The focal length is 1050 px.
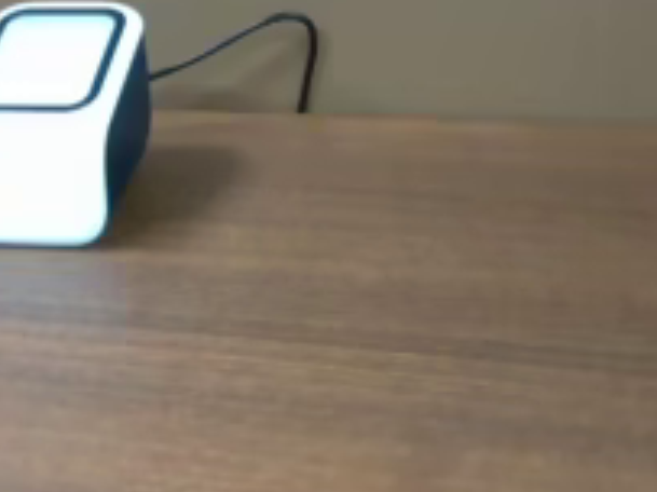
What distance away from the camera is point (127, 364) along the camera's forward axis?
0.43 meters

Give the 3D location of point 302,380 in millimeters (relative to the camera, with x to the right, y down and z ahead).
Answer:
(-10, 52, 419)

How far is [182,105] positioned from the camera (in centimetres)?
65.9

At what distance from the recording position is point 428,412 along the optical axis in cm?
39.9

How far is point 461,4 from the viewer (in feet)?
1.95

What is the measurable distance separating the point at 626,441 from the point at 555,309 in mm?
83

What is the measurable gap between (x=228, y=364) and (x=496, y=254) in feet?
0.47

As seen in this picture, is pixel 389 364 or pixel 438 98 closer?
pixel 389 364

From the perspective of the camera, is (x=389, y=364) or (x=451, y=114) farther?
(x=451, y=114)

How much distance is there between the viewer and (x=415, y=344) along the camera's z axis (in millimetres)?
437

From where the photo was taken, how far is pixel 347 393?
0.41 m

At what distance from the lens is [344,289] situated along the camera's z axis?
1.550 feet

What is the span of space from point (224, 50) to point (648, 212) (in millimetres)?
269

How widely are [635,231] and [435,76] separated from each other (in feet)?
0.55

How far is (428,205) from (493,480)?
197 millimetres

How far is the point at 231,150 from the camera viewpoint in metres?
0.60

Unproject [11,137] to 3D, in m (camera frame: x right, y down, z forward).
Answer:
(-0.149, -0.052, 0.492)

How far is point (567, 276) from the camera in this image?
47.6cm

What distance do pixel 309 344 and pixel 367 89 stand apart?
236mm

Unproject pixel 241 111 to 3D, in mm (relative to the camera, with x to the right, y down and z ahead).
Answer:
(-54, -85, 654)
